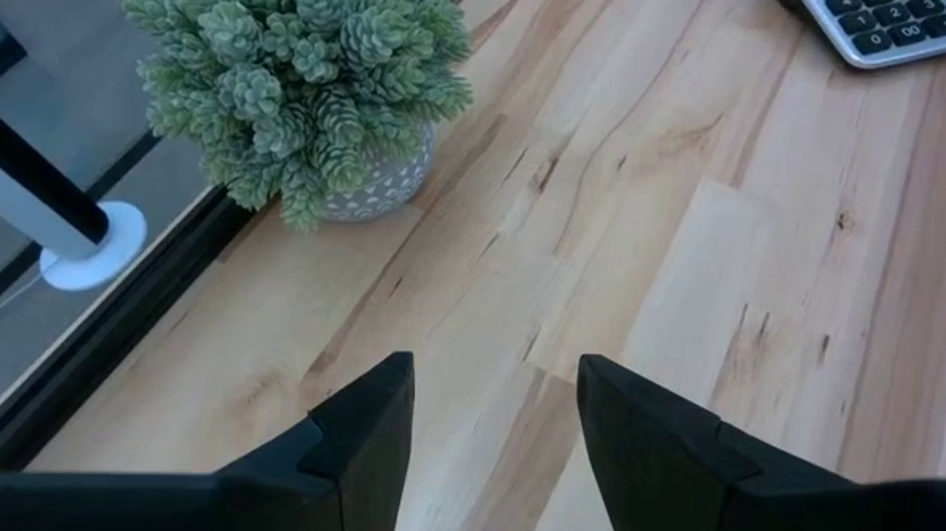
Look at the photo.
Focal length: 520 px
> How far do I shift left or right to line up with the small potted green plant?
74 millimeters to the left
> Please tell me how far I should go up or down in the gripper's frame to center on the small potted green plant.
63 millimeters up
> After going 82 millimeters forward, am I still short of the small potted green plant? Reply YES or NO.
YES
